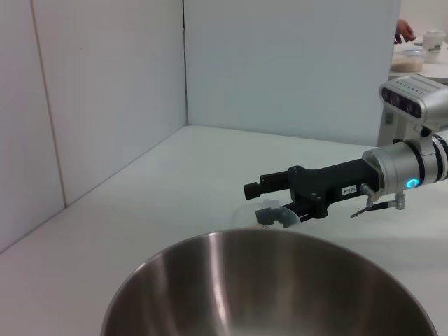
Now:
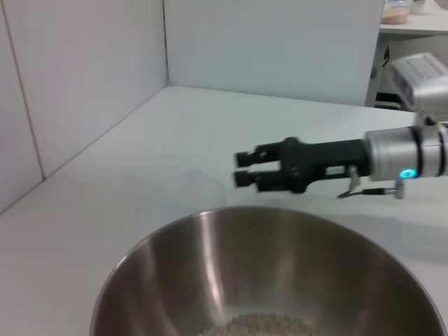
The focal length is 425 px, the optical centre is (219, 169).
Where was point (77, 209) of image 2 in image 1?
[96, 234]
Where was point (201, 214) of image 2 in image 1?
[209, 235]
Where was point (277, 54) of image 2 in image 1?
[290, 97]
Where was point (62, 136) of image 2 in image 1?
[86, 166]
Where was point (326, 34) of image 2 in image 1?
[336, 79]
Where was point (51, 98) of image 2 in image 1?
[78, 131]
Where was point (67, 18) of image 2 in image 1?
[97, 61]
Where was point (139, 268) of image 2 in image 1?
[151, 281]
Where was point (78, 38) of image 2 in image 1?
[105, 78]
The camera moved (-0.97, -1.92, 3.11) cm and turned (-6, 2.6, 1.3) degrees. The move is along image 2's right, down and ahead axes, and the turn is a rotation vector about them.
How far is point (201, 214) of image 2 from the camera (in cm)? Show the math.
In image 1: (209, 235)
Lens distortion: small
Corrected for the turn = (209, 235) rotated by (6, -2.6, -1.3) degrees = (191, 190)
Shift in y = 190 - 214 = -24 px
Pixels from centre = 190 - 169 = 21 px
Depth = (focal length * move down - pixels from centre * move ahead) / shift = (425 * (-1.92) - 21 * 3.11) / (-24) = (-816 - 65.31) / (-24) = -881.31 / (-24) = 36.7 cm
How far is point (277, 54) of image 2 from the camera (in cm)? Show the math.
In image 1: (290, 97)
Lens distortion: small
Corrected for the turn = (290, 97) rotated by (6, -2.6, -1.3) degrees = (270, 49)
Shift in x = 270 - 277 = -7 px, too small to triangulate
Estimated depth ≈ 80.7 cm
